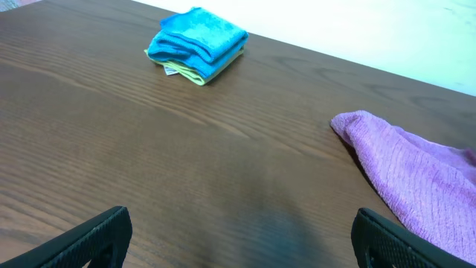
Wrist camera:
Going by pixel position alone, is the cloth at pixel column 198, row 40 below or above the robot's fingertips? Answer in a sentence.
The cloth at pixel column 198, row 40 appears above the robot's fingertips in the picture.

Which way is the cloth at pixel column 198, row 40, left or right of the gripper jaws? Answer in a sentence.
The cloth at pixel column 198, row 40 is positioned to the gripper's left.

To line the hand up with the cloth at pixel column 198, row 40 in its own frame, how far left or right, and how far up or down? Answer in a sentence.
To line the gripper up with the cloth at pixel column 198, row 40 in its own frame, it should move 6.0 cm to the left and 4.0 cm up.

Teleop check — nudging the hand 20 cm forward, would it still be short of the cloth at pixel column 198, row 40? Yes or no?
yes

